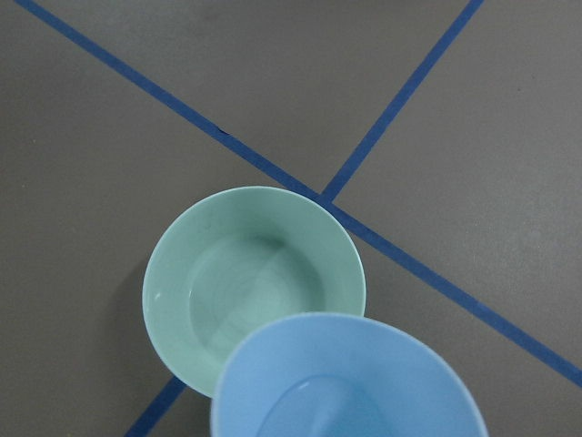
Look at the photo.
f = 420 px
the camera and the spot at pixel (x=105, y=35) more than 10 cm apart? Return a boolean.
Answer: true
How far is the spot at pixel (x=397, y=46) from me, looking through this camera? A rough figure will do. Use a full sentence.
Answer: The camera sees the spot at pixel (x=397, y=46) at a depth of 36 cm.
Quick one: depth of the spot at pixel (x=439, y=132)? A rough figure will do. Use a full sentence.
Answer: The spot at pixel (x=439, y=132) sits 32 cm from the camera.
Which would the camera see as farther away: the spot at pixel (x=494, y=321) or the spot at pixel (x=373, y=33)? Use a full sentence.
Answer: Checking the spot at pixel (x=494, y=321) against the spot at pixel (x=373, y=33), the farther from the camera turns out to be the spot at pixel (x=373, y=33).
